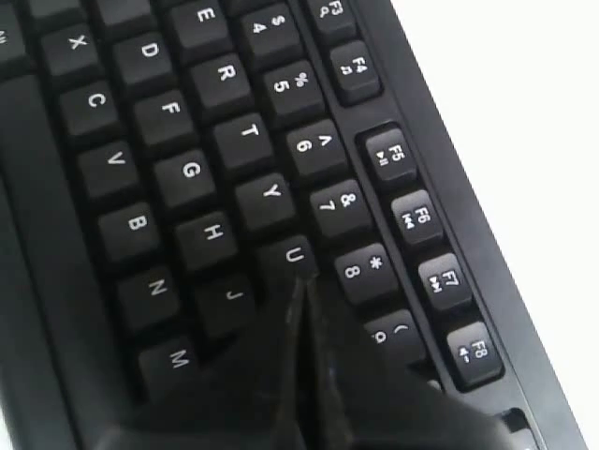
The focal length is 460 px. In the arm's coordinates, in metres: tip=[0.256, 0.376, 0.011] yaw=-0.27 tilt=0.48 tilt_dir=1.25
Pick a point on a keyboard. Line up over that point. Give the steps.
Keyboard: at (187, 170)
Where the gripper would land: (303, 333)
Error right in the picture ≈ -0.034 m
Error up in the picture ≈ 0.044 m
Picture right, in the arm's axes = (cos(yaw), sin(yaw)) = (cos(-0.27), sin(-0.27)) = (0.964, -0.267)
Picture up, in the arm's axes = (-sin(yaw), cos(yaw)) = (0.267, 0.964)
Move = error right × picture right + error up × picture up = -0.034 × (0.964, -0.267) + 0.044 × (0.267, 0.964) = (-0.021, 0.051) m
Goal = tip + move = (0.256, 0.376) + (-0.021, 0.051) = (0.235, 0.427) m
Distance to move = √((-0.021)² + 0.051²) = 0.055 m
Lined up before the move (within 0.02 m)? 0.055 ≥ 0.02, so no
